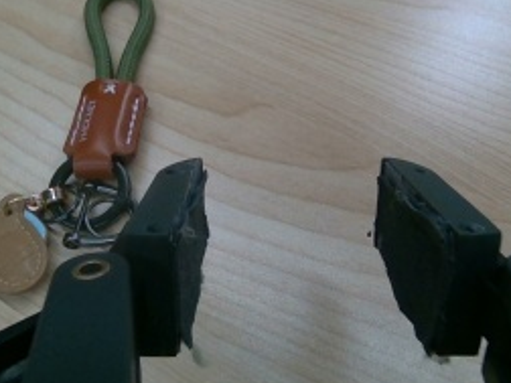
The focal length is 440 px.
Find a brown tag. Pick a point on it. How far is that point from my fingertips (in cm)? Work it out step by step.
Where the fingertips would meet: at (291, 195), depth ≈ 11.2 cm
Brown tag: at (104, 134), depth ≈ 15.2 cm
Ahead = object depth - fingertip depth = 15.2 - 11.2 = 4.0 cm
Right of the fingertips ≈ -6.1 cm
Down from the fingertips ≈ -1.9 cm
Distance = √(ahead² + right² + down²) = √(4.0² + (-6.1)² + (-1.9)²) = 7.5 cm
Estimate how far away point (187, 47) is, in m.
0.190
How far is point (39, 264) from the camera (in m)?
0.137
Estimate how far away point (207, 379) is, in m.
0.125
